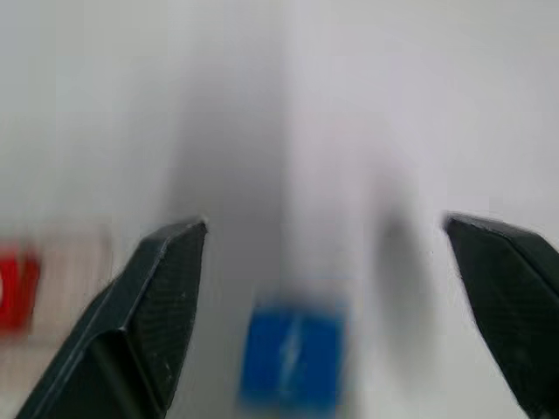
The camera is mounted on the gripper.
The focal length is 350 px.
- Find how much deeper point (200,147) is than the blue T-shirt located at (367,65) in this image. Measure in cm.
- no blue T-shirt visible
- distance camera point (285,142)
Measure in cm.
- about 14.7 cm
